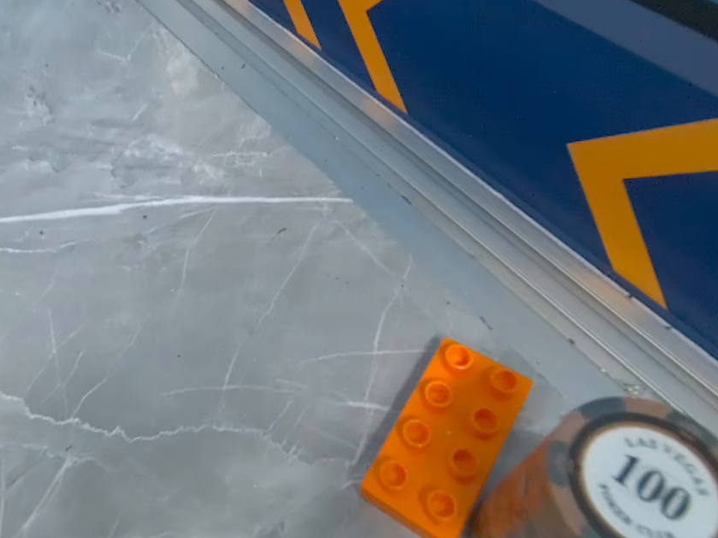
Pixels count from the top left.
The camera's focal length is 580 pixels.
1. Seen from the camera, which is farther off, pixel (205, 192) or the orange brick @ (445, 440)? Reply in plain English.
In this photo, of pixel (205, 192) and the orange brick @ (445, 440), the more distant one is pixel (205, 192).
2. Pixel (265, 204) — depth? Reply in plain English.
Seen from the camera, pixel (265, 204) lies at a depth of 28.0cm.
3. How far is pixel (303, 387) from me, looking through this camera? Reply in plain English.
Seen from the camera, pixel (303, 387) lies at a depth of 22.7cm.
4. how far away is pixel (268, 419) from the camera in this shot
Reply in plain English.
The distance from the camera to pixel (268, 419) is 21.8cm.
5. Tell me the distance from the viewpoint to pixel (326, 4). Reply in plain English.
Pixel (326, 4) appears at a camera distance of 37.0cm.
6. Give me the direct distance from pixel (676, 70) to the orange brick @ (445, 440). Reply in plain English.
Measured point to point, pixel (676, 70) and the orange brick @ (445, 440) are 14.2cm apart.
